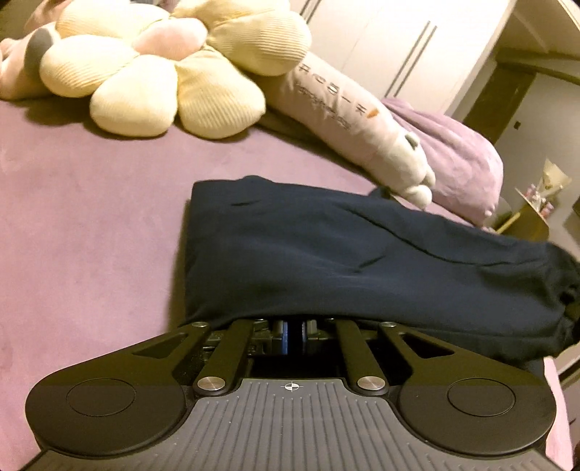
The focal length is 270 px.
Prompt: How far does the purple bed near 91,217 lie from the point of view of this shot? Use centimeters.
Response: That's 20.3 centimetres.

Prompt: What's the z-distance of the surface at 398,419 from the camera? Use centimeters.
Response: Roughly 4.6 centimetres from the viewpoint.

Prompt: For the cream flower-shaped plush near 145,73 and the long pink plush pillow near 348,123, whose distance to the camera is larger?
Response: The long pink plush pillow is deeper.

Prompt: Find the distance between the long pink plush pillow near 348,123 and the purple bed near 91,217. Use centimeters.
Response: I'd say 45.0 centimetres.

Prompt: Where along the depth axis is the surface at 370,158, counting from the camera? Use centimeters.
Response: It's 51.5 centimetres away.

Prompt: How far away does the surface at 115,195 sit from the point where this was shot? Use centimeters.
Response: Looks like 23.6 centimetres.

